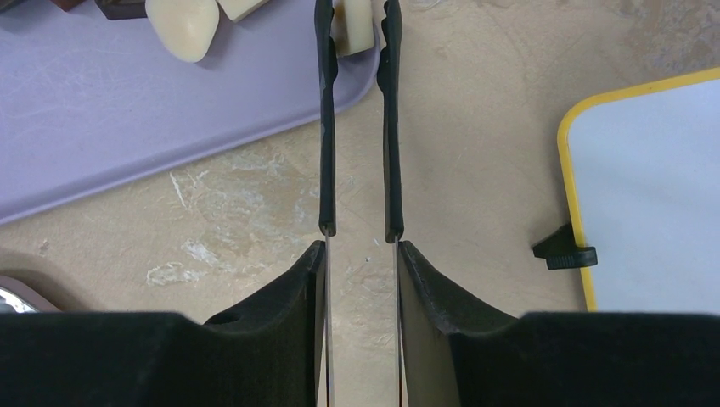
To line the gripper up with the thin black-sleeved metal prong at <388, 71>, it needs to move 1.1 cm to the right.
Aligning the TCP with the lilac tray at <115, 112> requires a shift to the left.
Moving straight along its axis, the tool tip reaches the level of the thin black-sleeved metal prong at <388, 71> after 5.8 cm.
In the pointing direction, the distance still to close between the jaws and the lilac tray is 7.5 cm.
